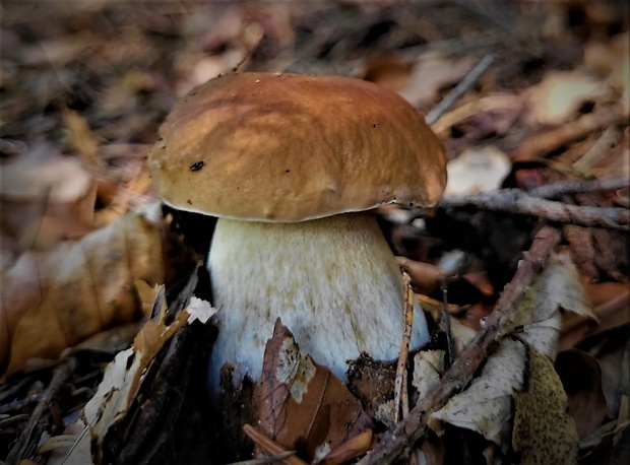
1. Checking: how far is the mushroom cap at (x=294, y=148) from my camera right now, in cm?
23.3 cm
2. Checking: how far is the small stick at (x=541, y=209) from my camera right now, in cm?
28.6 cm
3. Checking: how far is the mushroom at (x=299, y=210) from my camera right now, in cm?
23.2 cm
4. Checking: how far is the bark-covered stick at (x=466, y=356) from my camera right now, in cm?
24.1 cm
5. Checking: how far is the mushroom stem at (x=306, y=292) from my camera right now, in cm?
25.8 cm
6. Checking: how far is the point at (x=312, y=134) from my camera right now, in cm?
23.5 cm
